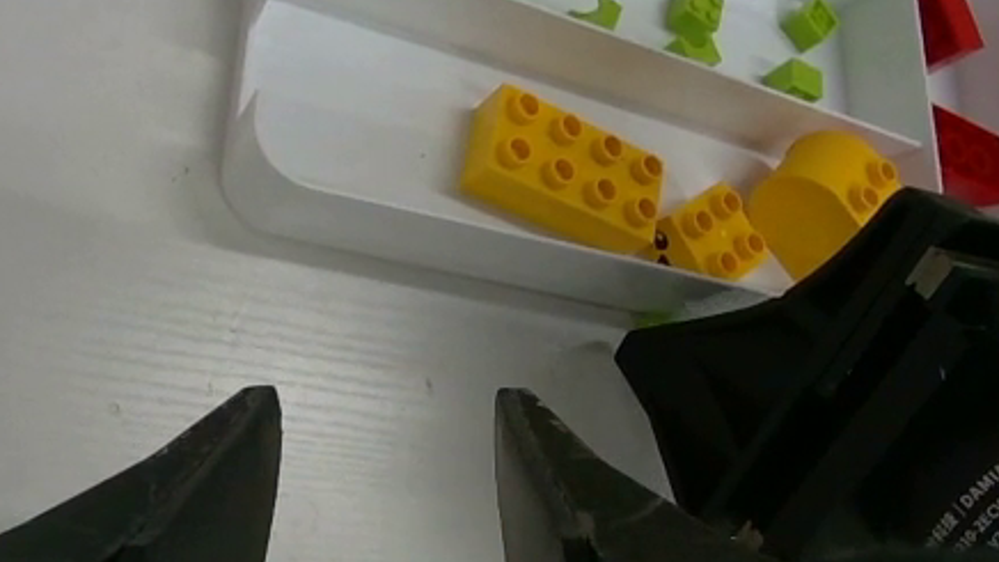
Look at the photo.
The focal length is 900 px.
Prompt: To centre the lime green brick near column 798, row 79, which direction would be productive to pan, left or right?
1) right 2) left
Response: 1

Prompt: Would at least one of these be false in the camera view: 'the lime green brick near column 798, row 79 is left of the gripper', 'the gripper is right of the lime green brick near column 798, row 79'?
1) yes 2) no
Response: 1

